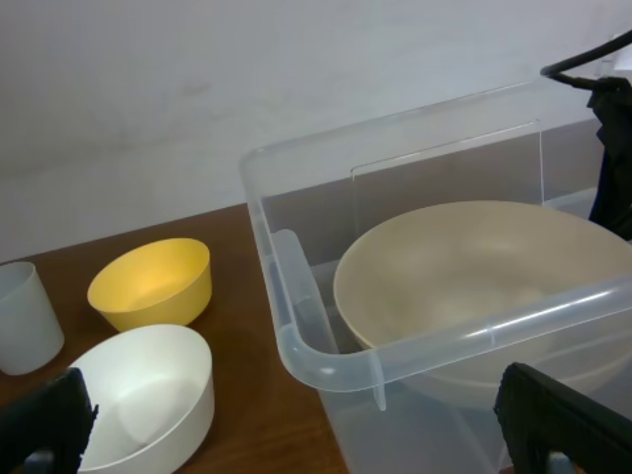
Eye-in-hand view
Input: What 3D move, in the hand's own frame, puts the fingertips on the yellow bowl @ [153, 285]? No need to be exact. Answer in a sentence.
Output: The gripper should go 15cm to the left, 17cm down and 31cm forward.
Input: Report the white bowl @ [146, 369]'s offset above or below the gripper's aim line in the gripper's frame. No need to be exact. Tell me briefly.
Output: Move 17cm down.
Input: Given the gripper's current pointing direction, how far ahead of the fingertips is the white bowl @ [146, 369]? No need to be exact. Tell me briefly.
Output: About 19cm, forward only.
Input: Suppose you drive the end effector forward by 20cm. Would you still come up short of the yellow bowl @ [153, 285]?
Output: yes
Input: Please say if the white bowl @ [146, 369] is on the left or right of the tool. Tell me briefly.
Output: Left.
